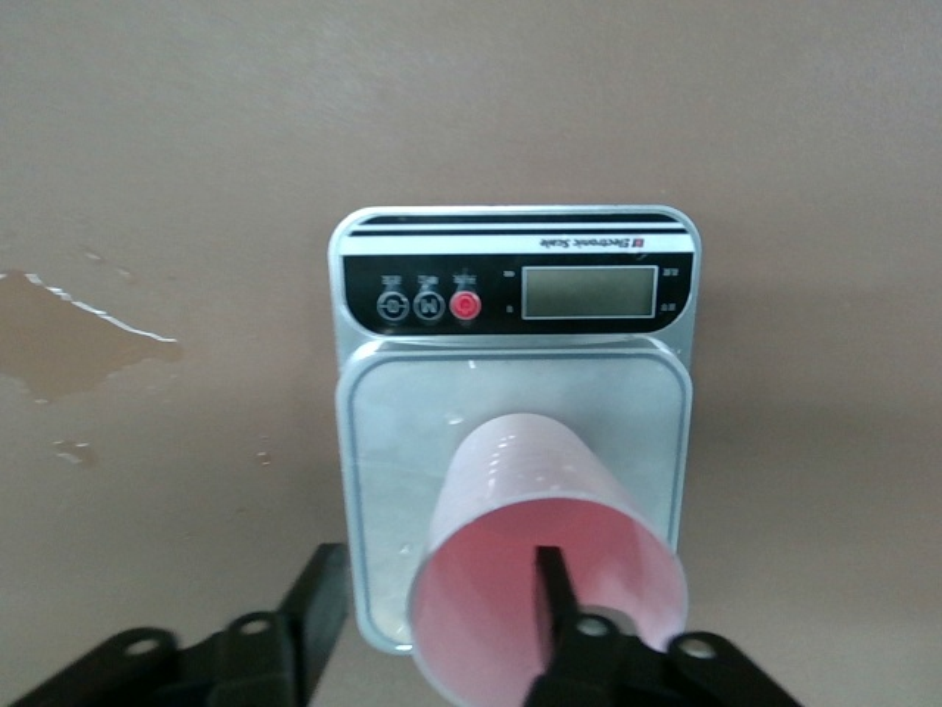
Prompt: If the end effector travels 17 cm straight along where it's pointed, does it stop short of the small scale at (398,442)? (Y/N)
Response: N

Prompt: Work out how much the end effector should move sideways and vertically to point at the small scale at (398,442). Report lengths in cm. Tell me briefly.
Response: Needs 2.2 cm left and 2.1 cm up to point at the small scale at (398,442).

